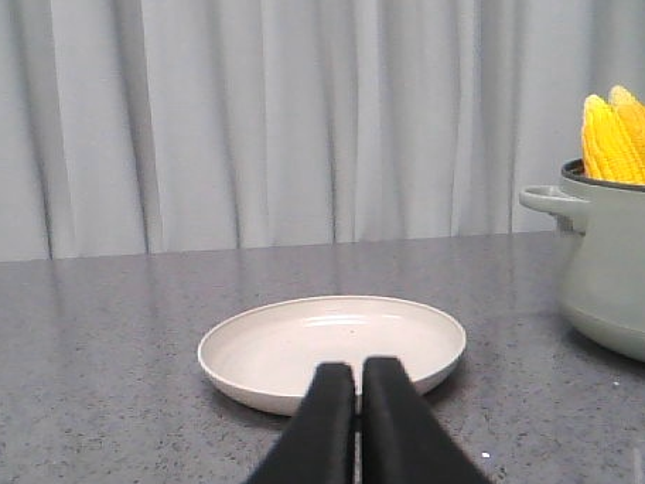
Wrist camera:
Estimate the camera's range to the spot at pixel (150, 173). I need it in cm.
92.1 centimeters.
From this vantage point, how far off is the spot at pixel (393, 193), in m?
It's 0.927 meters away.
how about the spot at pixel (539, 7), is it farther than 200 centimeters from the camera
No.
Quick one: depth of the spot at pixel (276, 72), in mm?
874 millimeters or so.
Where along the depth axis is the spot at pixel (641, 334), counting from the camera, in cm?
Estimated at 46.3 centimeters.
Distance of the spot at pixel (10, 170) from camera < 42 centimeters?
No.
